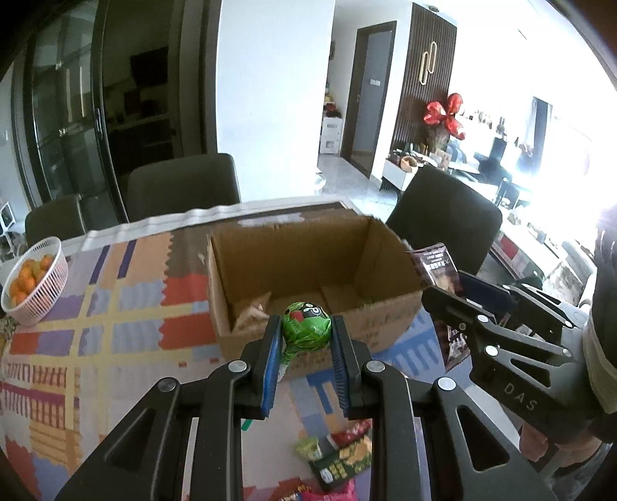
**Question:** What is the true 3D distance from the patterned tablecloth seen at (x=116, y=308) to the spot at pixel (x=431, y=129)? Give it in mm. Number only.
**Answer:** 2956

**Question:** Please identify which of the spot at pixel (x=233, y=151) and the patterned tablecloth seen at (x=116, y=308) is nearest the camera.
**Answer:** patterned tablecloth seen at (x=116, y=308)

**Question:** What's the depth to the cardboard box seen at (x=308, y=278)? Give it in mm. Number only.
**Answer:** 378

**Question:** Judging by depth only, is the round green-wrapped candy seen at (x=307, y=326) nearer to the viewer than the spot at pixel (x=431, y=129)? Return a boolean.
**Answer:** true

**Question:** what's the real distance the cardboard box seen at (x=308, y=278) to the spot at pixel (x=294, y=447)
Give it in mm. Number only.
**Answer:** 253

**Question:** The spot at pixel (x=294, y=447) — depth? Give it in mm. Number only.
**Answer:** 226

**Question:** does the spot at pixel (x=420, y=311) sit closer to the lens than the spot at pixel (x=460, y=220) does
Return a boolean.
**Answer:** true

